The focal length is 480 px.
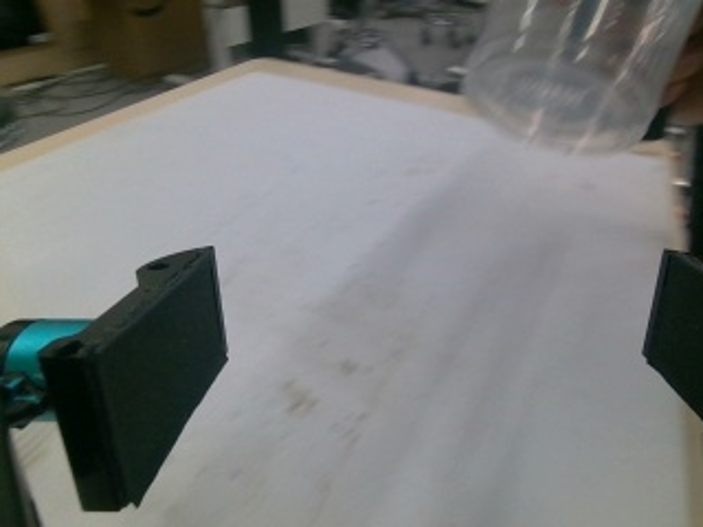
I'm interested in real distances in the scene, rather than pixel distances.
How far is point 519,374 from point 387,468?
3.53 inches

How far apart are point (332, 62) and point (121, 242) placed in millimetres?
2539

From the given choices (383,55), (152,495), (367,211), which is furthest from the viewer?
(383,55)

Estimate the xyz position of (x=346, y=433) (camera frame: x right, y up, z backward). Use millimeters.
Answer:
(-2, -78, -220)

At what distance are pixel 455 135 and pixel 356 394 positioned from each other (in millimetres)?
344

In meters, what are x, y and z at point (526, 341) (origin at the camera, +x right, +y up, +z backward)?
(0.100, -0.045, -0.266)

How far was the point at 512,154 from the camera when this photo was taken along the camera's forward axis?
0.47 metres

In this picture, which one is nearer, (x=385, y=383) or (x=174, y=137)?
(x=385, y=383)

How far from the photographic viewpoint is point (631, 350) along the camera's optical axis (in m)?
0.26

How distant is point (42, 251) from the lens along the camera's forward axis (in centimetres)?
32.3

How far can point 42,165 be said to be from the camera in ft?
1.37

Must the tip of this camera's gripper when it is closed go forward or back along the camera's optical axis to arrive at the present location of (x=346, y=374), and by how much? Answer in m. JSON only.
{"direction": "forward", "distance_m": 0.134}

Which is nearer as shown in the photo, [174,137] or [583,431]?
[583,431]

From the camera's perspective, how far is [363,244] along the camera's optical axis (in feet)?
1.11

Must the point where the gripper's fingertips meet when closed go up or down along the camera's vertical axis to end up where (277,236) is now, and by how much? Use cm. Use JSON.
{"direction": "up", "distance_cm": 2.7}

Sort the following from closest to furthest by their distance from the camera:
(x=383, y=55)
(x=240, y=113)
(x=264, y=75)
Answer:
(x=240, y=113) → (x=264, y=75) → (x=383, y=55)

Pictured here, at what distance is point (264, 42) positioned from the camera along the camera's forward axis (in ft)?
4.46

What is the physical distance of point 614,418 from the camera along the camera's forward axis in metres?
0.23

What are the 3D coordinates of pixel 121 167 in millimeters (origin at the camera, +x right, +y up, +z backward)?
(-191, 80, -416)

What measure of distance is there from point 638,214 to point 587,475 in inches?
10.35

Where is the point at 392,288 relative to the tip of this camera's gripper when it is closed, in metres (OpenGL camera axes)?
(0.007, -0.008, -0.189)

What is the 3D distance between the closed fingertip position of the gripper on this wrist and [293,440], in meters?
0.14

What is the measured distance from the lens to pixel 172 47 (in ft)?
7.94

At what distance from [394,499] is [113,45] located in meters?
2.71

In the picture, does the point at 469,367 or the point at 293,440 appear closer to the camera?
the point at 293,440

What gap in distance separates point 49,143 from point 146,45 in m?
2.15

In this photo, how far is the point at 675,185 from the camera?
427 mm
